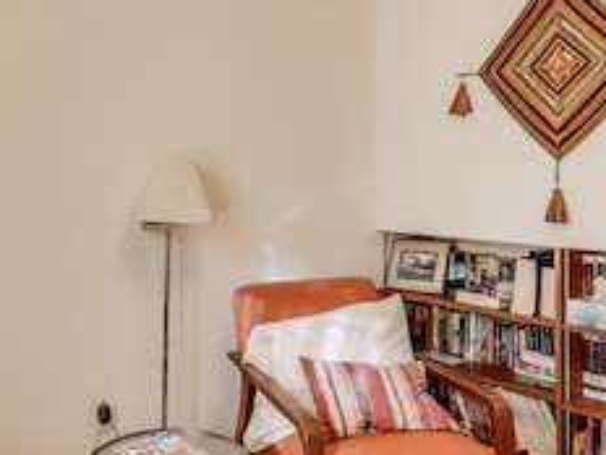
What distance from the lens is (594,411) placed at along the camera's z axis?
3.12 m

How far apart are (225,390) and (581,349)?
1.46 meters

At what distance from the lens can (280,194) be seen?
11.2 ft

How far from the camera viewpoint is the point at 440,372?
2895mm

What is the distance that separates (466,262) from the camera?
3.61 metres

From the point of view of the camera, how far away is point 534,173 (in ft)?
10.6

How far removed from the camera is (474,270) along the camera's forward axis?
3.57 meters

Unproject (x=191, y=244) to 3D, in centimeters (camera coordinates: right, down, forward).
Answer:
(-48, 7, 311)

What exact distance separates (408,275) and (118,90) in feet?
5.61

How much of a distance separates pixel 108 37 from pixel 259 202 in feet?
3.26

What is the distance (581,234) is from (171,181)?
5.28ft

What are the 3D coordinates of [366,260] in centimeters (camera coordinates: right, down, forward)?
(29, 15, 380)

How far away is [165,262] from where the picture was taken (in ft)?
9.85

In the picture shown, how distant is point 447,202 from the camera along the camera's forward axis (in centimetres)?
353

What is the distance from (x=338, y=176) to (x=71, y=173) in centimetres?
138

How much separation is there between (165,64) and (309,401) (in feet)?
4.68

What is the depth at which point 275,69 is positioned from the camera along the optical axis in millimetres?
3355

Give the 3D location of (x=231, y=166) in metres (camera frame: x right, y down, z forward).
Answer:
(-0.33, -0.27, 3.21)
